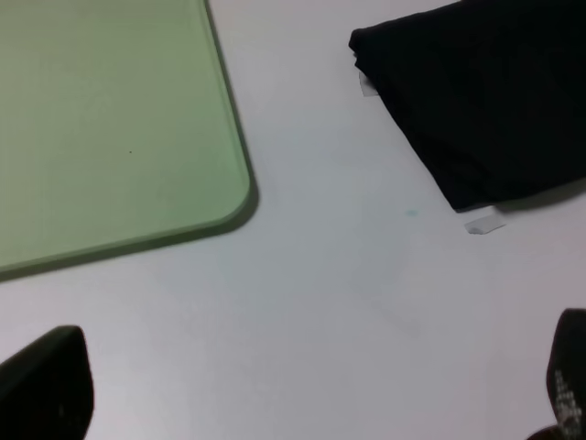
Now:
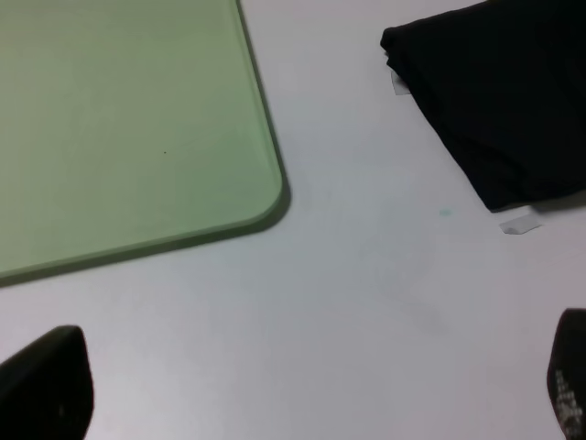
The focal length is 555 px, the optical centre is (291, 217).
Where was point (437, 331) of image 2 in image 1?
[403, 330]
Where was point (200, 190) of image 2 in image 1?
[168, 190]
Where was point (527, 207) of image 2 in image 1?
[491, 207]
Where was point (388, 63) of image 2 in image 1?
[356, 64]
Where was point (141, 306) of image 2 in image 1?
[107, 308]
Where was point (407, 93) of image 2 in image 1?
[375, 94]
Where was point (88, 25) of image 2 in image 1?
[53, 22]
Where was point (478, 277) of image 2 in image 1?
[444, 276]
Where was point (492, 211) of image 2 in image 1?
[457, 211]
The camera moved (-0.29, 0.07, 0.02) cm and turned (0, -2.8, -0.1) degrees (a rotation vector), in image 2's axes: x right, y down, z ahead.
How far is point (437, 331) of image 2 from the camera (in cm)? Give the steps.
Same point in image 1: (403, 330)
Lens distortion: small
Corrected for the turn = (403, 330) rotated by (0, 2.8, 0.1) degrees = (431, 331)
Disparity in x = 431 − 437 = -6 px, too small to triangulate
Estimated depth ≈ 36.7 cm
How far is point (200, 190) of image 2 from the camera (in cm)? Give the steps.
Same point in image 1: (168, 190)
Lens distortion: small
Corrected for the turn = (168, 190) rotated by (0, 2.8, 0.1) degrees = (196, 190)
Disparity in x = 196 − 200 = -4 px, too small to triangulate
Estimated depth ≈ 42.8 cm
